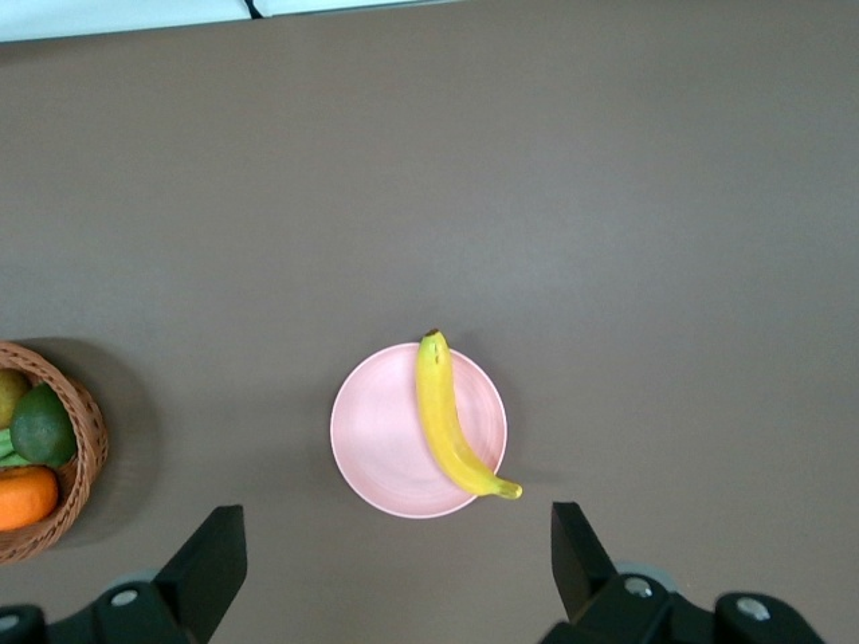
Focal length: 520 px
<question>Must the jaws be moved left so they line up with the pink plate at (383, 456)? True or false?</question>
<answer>True.</answer>
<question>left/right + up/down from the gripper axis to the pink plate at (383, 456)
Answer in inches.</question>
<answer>Left by 1.6 in and down by 5.5 in.</answer>
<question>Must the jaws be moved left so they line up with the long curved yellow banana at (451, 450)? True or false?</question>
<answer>False.</answer>
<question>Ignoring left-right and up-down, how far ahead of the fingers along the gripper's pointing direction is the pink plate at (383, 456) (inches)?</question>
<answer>16.3 in.</answer>
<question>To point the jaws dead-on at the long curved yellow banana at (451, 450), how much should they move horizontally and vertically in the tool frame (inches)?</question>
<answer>Right by 1.3 in and down by 4.7 in.</answer>
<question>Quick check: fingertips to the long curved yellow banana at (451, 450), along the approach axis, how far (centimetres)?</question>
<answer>37.6 cm.</answer>
